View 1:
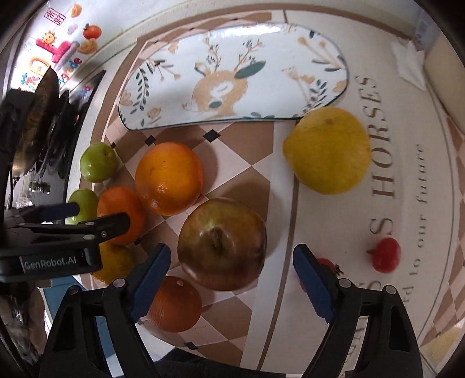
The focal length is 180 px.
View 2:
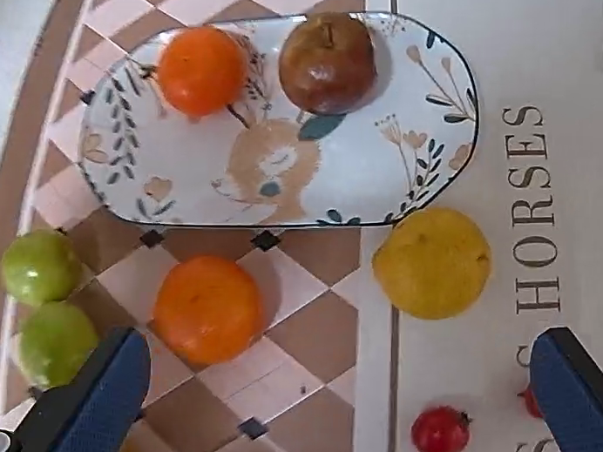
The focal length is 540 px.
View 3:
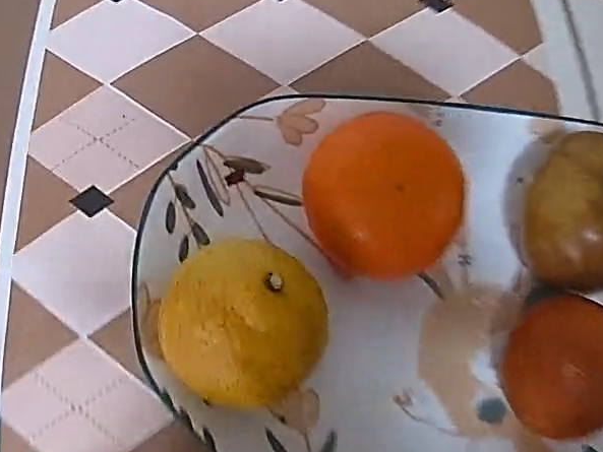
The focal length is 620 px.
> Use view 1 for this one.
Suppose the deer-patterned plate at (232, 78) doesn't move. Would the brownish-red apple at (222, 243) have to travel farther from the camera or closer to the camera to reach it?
farther
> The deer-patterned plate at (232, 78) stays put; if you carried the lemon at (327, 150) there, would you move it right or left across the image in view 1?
left
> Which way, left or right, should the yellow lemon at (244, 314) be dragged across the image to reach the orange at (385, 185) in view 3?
right
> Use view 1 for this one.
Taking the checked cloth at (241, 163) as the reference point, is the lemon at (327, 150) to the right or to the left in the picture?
right
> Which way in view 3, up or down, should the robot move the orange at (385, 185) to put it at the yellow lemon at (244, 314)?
down
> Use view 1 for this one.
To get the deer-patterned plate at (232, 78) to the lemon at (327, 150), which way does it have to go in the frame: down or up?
down
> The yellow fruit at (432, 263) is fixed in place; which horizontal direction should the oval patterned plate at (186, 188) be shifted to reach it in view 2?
right
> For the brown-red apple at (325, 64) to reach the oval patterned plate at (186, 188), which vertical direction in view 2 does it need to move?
down
